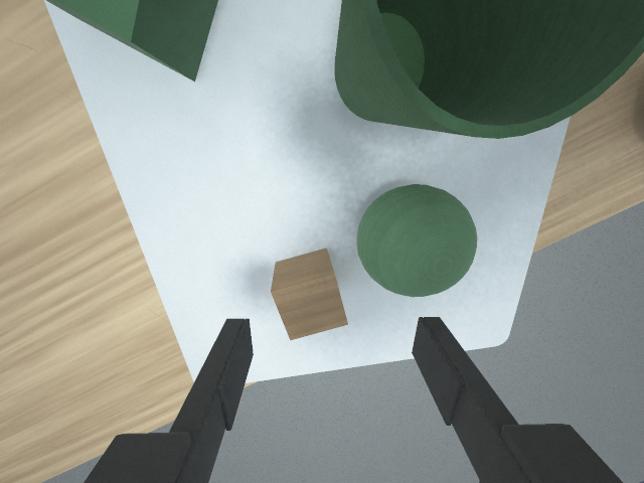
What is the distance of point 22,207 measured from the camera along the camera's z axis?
14.9cm

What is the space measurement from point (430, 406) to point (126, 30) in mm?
2187

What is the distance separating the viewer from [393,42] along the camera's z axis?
134mm

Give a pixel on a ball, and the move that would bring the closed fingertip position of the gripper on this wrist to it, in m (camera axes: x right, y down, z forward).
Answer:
[417, 240], offset (0.039, -0.047, -0.004)

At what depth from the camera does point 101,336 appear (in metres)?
0.188

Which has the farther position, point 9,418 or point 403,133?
point 9,418

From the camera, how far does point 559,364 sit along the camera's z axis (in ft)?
5.503

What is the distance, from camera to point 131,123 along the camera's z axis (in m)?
0.138

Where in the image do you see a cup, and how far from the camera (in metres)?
(482, 60), 0.102 metres

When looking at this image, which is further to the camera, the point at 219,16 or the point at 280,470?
the point at 280,470

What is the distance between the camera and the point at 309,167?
0.157 m

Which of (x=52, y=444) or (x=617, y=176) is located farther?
(x=52, y=444)

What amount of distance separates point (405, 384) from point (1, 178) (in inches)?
74.45

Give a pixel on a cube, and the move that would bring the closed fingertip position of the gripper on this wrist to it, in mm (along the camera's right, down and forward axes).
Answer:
(307, 294), offset (-15, -14, 27)

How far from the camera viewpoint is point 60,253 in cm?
16.1

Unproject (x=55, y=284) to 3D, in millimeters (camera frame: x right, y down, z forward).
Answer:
(-185, 30, 169)

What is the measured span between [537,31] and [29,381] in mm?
379

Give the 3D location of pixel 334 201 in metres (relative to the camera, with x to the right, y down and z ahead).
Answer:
(0.009, -0.027, 0.167)

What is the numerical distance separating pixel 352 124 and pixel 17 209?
0.213 m

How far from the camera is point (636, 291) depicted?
1490 mm
